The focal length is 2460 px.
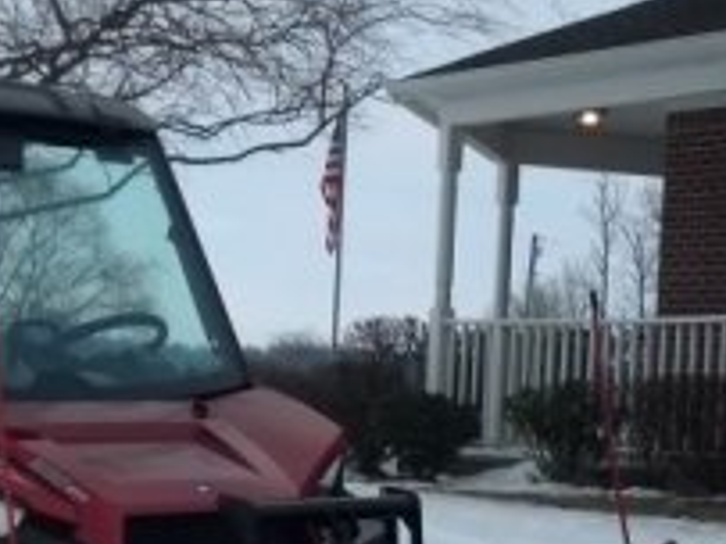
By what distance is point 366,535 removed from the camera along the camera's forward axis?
6.12 m

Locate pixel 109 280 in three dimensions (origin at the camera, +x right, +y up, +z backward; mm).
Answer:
(-667, -22, -6462)

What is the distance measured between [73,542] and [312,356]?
67.2 feet

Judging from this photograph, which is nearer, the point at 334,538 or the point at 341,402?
the point at 334,538

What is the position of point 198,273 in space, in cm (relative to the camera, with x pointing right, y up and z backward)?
(-45, 0, -674)

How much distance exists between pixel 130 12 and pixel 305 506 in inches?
388

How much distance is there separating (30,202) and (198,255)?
0.55 metres

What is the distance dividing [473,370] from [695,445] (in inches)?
133

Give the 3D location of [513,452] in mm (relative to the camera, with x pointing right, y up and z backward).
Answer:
(1148, -1392, -19105)

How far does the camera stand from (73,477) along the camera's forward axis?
214 inches

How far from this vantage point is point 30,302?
624cm

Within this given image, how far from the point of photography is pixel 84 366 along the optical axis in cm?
619

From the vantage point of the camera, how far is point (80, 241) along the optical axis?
21.3 ft

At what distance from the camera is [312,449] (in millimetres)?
6187

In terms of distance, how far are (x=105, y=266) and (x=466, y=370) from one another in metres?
13.6

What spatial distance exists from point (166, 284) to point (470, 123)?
13.6 m

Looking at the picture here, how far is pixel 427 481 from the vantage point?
18347 millimetres

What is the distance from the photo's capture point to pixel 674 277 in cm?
1966

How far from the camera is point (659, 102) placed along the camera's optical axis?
18811 mm
